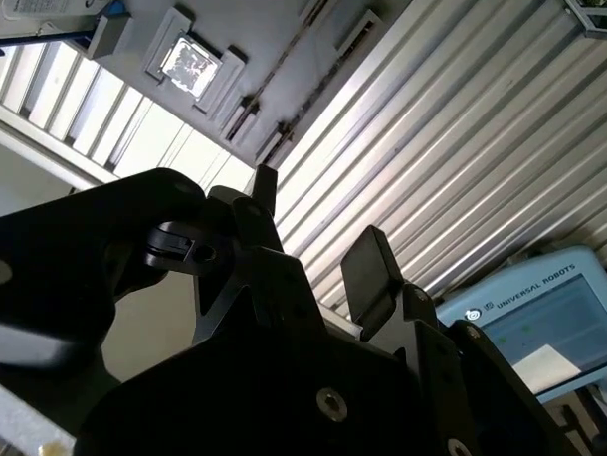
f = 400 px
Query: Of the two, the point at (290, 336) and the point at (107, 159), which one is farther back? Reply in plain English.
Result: The point at (107, 159) is the more distant one.
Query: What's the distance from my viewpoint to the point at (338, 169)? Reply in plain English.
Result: The depth is 36.5 centimetres.
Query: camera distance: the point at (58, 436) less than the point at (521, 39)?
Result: Yes
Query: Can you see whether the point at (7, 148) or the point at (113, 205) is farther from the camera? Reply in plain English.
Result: I'd go with the point at (7, 148).
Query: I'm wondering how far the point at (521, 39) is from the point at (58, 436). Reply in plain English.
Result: It comes to 37.0 centimetres.
